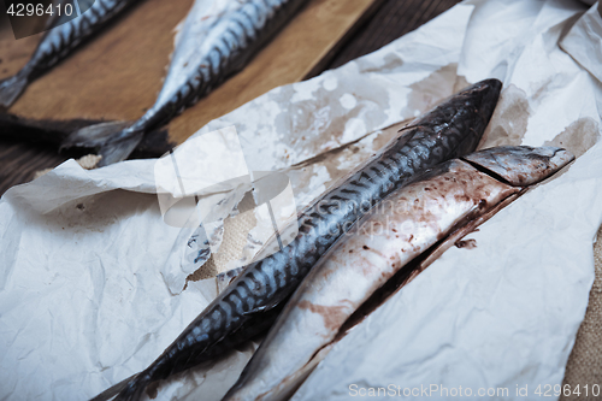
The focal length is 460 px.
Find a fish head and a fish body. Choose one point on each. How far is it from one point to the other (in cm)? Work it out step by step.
Fish head: at (520, 163), depth: about 25.5 cm
Fish body: at (326, 228), depth: about 25.3 cm
Gap across the image: about 11.4 cm
Depth gap = 25.5 - 25.3 = 0.2 cm
Distance = sqrt(gap across the image^2 + depth gap^2) = sqrt(11.4^2 + 0.2^2) = 11.4 cm
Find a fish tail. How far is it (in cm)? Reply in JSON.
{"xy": [106, 140], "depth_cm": 34.0}
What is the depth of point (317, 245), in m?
0.250
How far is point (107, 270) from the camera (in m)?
0.273
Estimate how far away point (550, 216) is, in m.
0.233
